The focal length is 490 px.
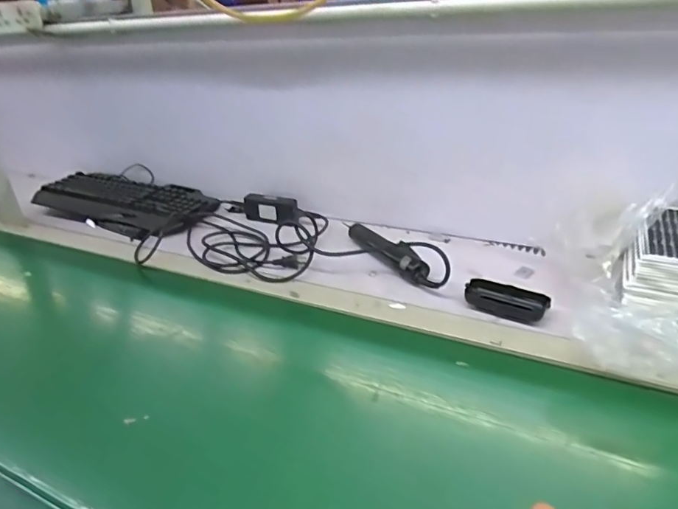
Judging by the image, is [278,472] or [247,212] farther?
[278,472]

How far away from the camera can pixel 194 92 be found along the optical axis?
1572 millimetres

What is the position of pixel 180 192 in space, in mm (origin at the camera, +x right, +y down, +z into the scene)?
(-349, -135, 1043)

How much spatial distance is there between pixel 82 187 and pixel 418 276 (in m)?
0.761

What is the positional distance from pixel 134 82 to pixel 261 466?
5.200ft

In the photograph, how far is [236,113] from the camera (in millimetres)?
1779

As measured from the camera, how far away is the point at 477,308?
0.716 metres

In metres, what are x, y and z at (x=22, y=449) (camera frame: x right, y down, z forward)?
(-1.149, 0.708, 1.683)

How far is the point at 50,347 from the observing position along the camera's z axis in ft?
5.025

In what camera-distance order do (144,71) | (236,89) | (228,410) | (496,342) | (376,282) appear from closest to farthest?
(496,342)
(376,282)
(144,71)
(236,89)
(228,410)

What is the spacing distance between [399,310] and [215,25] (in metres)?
1.223

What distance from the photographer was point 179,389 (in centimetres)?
183.3

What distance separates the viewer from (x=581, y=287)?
2.239ft

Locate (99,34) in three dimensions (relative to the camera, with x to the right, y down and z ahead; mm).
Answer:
(-588, -541, 1154)

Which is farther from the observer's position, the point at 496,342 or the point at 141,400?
the point at 141,400

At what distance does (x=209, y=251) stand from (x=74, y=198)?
39.0cm

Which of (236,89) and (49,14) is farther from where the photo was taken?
(236,89)

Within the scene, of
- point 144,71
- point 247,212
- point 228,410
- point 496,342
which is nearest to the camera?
point 496,342

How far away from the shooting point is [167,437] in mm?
1893

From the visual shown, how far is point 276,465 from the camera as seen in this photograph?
1.982m

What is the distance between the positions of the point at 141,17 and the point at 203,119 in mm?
441

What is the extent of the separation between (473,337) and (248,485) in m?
1.797

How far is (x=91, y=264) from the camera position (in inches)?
47.48
